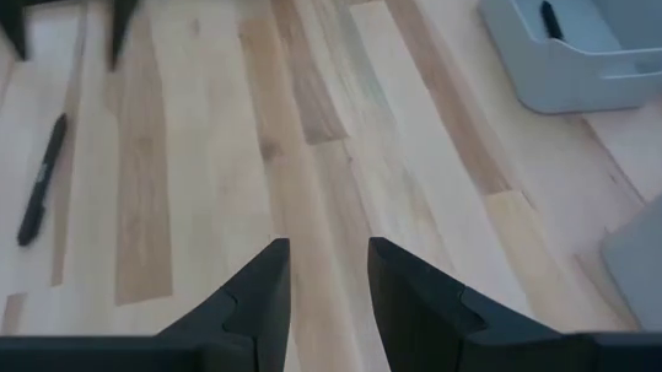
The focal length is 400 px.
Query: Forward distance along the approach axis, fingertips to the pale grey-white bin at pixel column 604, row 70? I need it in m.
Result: 0.234 m
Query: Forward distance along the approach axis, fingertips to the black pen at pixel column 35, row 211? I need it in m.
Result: 0.219 m
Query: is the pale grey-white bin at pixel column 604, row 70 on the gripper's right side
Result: yes
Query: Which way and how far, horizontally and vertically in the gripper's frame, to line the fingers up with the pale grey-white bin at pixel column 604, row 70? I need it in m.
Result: right: 0.241 m and up: 0.029 m
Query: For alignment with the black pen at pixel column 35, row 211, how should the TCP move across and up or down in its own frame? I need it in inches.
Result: left: 9.3 in and down: 3.5 in
